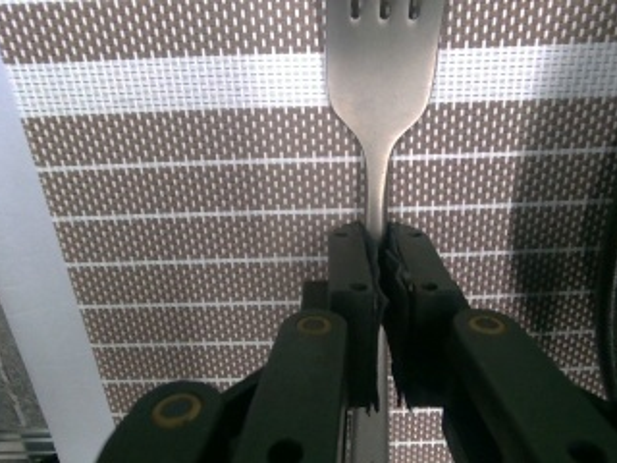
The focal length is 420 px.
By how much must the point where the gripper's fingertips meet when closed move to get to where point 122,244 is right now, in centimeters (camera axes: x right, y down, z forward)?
(-6.5, -0.3, 0.1)

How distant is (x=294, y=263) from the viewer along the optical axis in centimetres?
11.0

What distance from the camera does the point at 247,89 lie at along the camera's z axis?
0.10 metres

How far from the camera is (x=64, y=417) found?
140mm

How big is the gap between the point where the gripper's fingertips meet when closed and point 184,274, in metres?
0.05

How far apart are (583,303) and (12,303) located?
0.519ft

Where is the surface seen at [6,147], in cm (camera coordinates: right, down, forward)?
(-7.2, -2.0, 10.5)

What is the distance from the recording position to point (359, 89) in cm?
9.1

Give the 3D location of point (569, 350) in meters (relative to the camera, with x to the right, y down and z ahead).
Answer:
(0.074, 0.033, 0.113)

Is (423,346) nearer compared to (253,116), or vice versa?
(423,346)

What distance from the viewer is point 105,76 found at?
0.10 m

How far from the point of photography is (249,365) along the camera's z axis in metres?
0.12

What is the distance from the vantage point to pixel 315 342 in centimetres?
6.4

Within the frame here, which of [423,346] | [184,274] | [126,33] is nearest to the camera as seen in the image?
[423,346]

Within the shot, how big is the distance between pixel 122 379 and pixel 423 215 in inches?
4.01

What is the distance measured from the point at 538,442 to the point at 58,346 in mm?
130

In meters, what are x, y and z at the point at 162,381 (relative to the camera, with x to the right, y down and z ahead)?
(-0.044, 0.045, 0.129)

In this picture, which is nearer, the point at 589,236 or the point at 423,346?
the point at 423,346

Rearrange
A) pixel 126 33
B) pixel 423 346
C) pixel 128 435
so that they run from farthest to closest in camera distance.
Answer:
pixel 126 33 > pixel 423 346 > pixel 128 435

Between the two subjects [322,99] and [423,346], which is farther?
[322,99]

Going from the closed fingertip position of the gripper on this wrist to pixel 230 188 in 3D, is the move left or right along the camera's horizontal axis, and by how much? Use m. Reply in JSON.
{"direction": "left", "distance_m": 0.035}

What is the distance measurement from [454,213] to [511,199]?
1.4 centimetres

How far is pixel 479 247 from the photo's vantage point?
0.10 m

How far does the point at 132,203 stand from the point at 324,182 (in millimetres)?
49

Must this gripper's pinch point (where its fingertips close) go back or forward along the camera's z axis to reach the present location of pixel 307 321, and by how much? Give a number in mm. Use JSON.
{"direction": "back", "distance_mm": 42}

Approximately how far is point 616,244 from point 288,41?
0.08 m

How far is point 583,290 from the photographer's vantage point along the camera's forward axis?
0.348 feet
